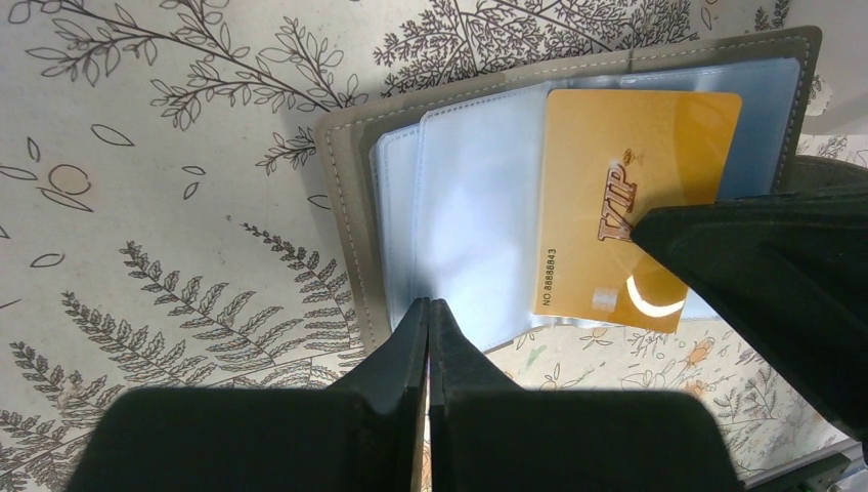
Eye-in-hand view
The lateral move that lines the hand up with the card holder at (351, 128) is 2.1 centimetres to the left.
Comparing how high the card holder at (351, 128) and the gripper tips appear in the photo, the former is higher.
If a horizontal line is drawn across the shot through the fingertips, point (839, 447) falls below it.
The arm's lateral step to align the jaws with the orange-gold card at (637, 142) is 6.5 centimetres to the right.
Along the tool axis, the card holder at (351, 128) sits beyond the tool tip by 1.9 centimetres.
